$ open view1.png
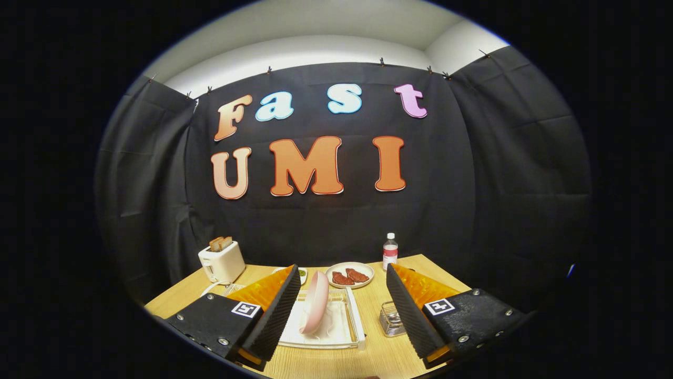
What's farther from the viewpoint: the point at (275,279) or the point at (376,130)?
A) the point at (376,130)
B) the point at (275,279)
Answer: A
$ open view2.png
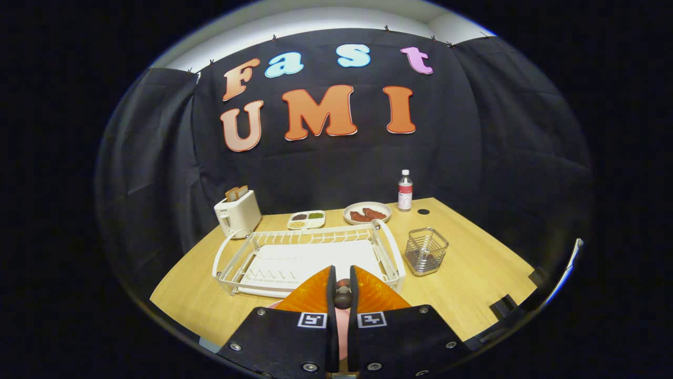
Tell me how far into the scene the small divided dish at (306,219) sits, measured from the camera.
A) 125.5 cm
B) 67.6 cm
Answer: B
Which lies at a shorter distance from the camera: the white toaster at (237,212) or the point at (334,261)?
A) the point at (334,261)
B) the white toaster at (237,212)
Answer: A
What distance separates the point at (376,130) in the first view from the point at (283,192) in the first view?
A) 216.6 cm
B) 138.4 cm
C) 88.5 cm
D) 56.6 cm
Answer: D
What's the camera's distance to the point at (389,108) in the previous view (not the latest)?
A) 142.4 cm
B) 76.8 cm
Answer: B
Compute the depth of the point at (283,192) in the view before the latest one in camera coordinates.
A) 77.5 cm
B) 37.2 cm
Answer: A
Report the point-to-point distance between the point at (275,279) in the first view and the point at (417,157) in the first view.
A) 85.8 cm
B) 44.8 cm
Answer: A
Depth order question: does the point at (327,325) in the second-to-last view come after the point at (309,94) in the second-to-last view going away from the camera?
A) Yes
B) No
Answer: B
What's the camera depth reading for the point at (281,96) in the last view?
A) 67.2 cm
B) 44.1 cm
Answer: A
